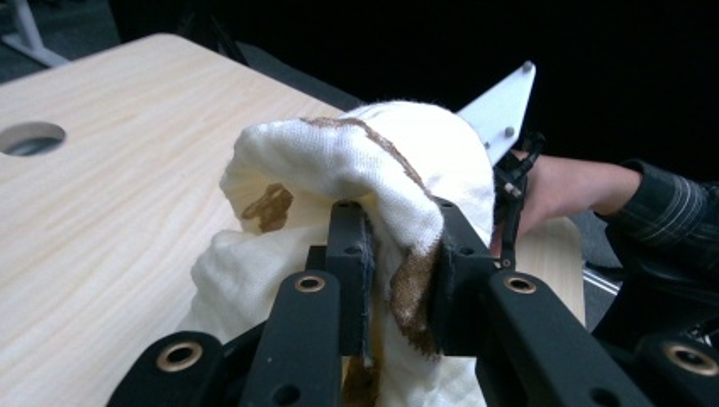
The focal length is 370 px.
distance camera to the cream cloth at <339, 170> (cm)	9.4
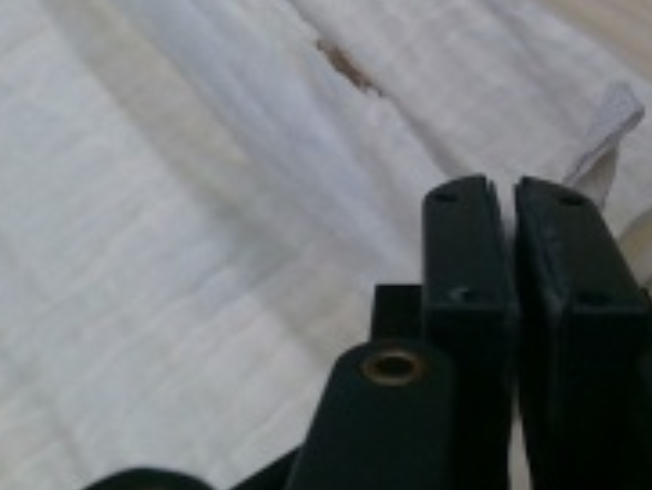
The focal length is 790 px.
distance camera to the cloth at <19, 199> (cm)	19.6
